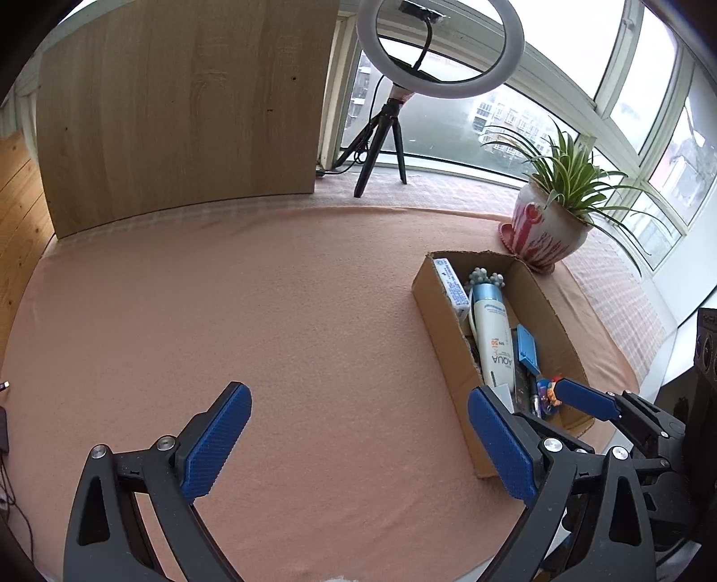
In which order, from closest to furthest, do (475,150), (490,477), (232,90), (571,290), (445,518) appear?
(445,518)
(490,477)
(232,90)
(571,290)
(475,150)

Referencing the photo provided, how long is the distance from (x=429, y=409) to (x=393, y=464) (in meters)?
0.07

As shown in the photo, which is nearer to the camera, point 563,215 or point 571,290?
point 563,215

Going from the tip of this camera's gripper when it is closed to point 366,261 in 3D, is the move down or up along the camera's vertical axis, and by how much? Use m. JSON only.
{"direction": "up", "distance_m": 0.094}

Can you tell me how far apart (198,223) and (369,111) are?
1.374 ft

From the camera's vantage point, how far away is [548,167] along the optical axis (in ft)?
1.17

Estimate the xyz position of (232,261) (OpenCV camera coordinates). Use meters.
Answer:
(-0.166, -0.057, 0.330)

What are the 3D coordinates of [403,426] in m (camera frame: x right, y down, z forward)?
(0.043, 0.119, 0.250)

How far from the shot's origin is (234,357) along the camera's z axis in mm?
256

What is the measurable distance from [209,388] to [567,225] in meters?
0.55

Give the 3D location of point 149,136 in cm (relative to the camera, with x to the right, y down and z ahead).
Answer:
(-32.7, -26.3, 27.5)

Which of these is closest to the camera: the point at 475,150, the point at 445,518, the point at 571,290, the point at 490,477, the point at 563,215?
the point at 445,518

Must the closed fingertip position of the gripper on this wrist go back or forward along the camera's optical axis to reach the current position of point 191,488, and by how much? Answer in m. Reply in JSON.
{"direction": "back", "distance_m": 0.077}

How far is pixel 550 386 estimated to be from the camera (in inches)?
10.36

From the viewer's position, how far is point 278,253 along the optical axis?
353 millimetres

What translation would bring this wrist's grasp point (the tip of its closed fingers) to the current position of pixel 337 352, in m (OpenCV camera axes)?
(-0.023, 0.015, 0.155)

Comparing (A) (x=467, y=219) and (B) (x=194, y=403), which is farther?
(A) (x=467, y=219)

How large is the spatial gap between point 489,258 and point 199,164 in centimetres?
46.7

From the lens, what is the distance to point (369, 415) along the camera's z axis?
0.824 feet

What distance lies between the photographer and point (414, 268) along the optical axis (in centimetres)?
38.8

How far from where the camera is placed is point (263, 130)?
1.149 feet

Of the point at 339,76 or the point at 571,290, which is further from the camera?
the point at 571,290

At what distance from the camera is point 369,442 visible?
23.4 cm

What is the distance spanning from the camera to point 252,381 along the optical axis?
24.7cm

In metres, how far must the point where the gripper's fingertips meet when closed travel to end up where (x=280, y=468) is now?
0.15

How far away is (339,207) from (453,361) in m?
0.30

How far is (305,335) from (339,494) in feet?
0.54
